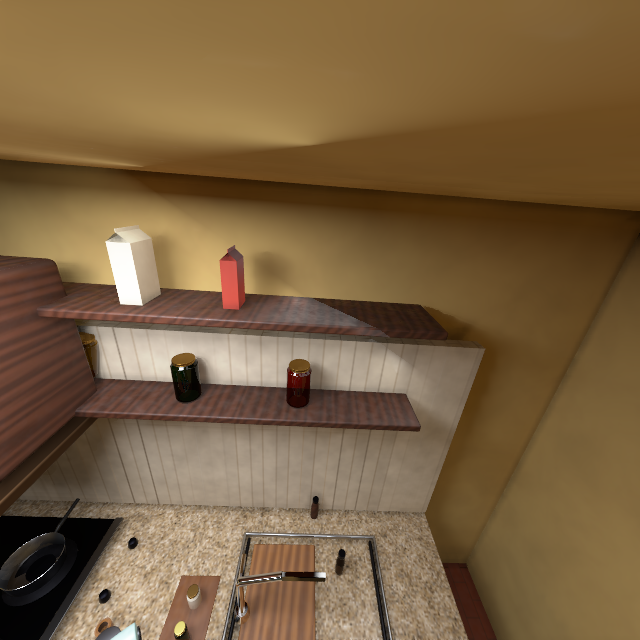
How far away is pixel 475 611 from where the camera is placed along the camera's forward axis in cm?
219.4

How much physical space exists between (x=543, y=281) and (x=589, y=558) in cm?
149.8

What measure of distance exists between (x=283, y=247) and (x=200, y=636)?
1948 mm

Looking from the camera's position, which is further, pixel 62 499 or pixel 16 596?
pixel 62 499

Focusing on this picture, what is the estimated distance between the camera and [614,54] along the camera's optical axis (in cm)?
10.3

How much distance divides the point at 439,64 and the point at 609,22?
2.15 inches

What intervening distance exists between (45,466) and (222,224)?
1.20 meters

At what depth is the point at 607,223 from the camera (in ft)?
4.25

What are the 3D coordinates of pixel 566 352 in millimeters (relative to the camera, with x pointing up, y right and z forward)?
(-189, 1437, 1584)

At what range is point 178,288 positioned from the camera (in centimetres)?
139.5

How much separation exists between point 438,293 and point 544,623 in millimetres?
2175

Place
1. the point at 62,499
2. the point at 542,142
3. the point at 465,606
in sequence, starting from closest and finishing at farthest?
the point at 542,142 < the point at 62,499 < the point at 465,606

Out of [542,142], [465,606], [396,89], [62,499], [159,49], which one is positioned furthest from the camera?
[465,606]

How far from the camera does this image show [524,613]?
72.10 inches

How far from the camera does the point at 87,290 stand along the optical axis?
48.46 inches

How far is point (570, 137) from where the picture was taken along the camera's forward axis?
212mm

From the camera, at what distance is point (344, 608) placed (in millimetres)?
1466

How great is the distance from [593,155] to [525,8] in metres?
0.28

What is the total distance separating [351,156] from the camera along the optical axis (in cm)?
38.1

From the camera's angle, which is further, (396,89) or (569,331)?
(569,331)

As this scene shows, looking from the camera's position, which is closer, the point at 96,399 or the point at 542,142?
the point at 542,142

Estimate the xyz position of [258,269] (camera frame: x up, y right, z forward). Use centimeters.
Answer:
(25.3, -30.8, 136.1)

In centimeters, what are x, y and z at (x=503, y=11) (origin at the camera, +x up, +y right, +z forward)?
(9.7, 5.8, 8.5)
